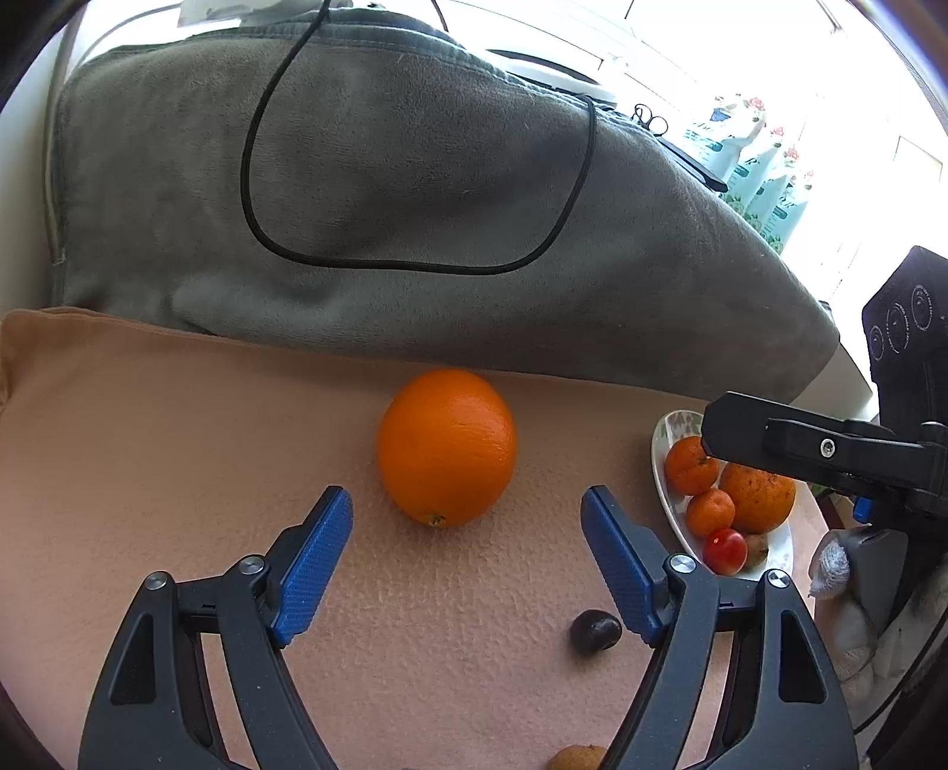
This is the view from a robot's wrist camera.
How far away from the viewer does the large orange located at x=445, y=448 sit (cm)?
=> 14.2 cm
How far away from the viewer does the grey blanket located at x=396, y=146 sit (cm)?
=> 13.1 cm
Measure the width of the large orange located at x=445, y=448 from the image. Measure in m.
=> 0.065 m
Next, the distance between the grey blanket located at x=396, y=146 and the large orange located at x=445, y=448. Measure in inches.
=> 5.2 in
